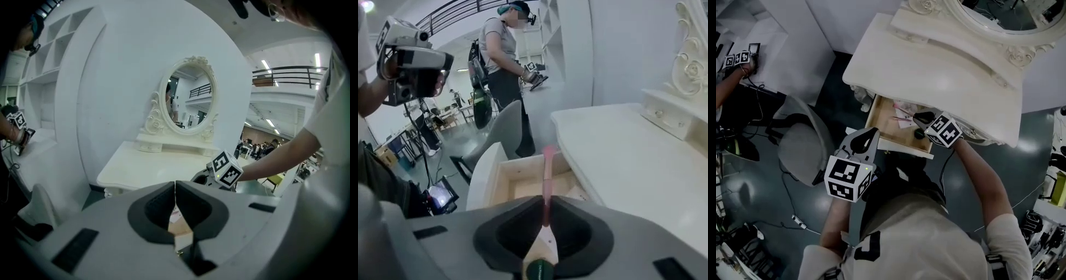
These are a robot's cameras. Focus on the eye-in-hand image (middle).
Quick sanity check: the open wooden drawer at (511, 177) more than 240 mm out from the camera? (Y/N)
Y.

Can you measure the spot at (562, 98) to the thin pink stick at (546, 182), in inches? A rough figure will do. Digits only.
34

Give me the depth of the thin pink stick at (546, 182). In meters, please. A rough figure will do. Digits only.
0.12

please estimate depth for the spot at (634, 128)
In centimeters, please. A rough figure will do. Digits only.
22

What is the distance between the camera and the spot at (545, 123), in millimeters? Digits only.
981

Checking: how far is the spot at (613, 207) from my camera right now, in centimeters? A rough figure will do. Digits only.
10

